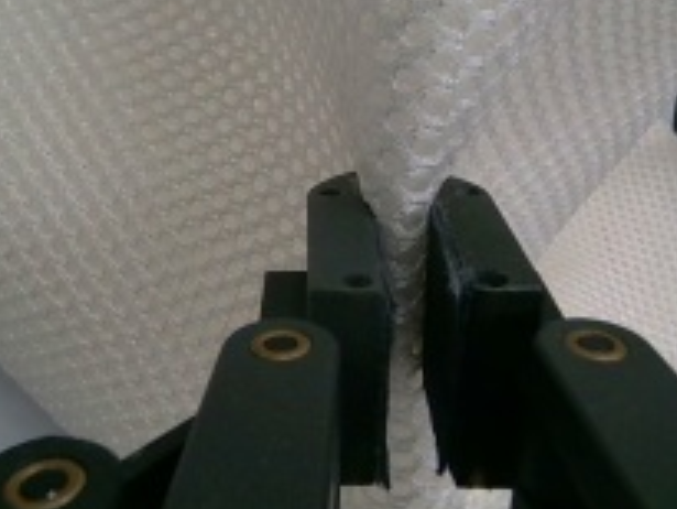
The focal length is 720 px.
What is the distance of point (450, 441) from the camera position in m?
0.09

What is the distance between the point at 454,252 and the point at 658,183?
0.731 ft

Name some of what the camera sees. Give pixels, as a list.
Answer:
- mesh cloth (31, 77)

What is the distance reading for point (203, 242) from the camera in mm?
142

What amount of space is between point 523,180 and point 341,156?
0.04 metres

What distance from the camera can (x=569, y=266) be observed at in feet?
0.83

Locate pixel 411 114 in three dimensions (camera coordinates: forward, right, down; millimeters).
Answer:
(97, 10, -19)

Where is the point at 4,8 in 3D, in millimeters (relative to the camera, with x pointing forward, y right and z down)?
(158, -76, -56)

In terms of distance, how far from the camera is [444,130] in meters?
0.10

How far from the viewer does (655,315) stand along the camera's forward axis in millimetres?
253

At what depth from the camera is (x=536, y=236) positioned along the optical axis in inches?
5.99

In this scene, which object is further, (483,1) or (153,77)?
(153,77)

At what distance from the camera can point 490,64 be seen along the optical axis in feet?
0.32

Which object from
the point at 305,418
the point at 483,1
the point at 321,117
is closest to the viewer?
the point at 305,418

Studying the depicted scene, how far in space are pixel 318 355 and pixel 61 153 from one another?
0.330 ft

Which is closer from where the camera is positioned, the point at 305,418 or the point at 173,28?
the point at 305,418

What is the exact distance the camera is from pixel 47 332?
147 millimetres

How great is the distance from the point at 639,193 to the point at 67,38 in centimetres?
21.3
